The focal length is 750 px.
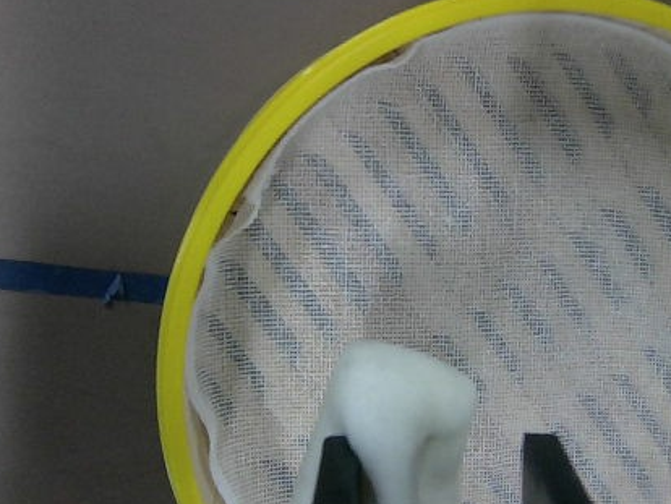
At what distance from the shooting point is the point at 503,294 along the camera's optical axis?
0.797ft

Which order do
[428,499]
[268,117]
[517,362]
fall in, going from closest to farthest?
[428,499] < [268,117] < [517,362]

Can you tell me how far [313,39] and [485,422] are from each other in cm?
13.9

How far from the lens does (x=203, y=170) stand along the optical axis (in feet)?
0.824

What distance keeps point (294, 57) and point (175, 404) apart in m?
0.116

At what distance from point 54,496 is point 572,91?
22.0 cm

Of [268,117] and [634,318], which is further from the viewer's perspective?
[634,318]

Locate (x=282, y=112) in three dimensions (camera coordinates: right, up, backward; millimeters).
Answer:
(-14, 37, -198)

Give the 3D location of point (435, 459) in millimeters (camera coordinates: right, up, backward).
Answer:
(23, -47, -172)

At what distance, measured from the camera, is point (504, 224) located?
0.784 ft

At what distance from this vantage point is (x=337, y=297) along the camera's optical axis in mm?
237

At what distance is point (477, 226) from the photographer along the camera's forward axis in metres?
0.238

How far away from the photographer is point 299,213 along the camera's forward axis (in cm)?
23.1

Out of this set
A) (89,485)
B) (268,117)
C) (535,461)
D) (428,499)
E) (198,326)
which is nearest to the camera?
(535,461)

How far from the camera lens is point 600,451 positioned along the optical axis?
0.837ft

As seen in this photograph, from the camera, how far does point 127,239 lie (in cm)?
25.4

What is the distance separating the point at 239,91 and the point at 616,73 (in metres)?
0.121

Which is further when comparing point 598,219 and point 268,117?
point 598,219

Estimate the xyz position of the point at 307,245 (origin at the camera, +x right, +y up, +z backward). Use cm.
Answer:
(-0.9, 0.2, -23.3)

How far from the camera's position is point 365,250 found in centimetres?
23.6

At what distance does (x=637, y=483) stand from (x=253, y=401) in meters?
0.136

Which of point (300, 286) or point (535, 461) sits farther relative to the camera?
point (300, 286)

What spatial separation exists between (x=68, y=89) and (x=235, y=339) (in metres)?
0.096
